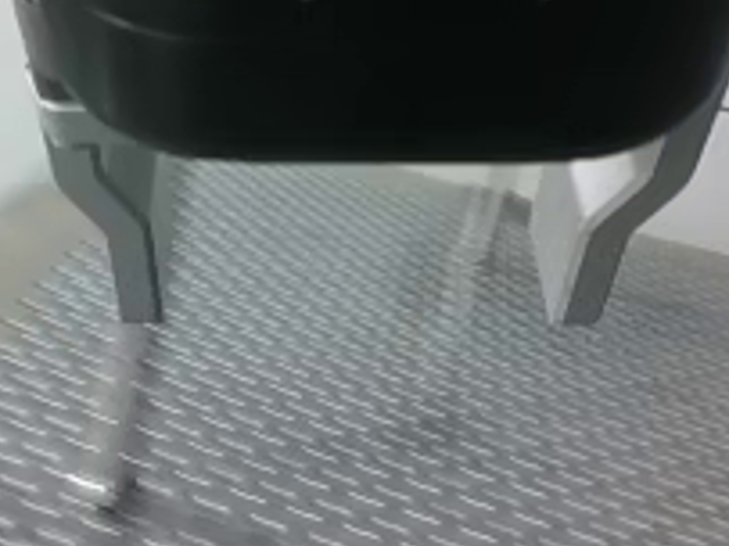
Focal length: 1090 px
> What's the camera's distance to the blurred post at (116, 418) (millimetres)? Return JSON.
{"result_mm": 399}
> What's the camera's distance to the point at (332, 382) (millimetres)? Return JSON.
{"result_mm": 469}
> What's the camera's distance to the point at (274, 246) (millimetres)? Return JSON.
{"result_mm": 592}
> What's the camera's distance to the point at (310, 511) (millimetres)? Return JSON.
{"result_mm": 379}
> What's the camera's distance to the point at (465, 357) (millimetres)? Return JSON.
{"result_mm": 526}
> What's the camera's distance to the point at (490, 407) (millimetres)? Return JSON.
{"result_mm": 486}
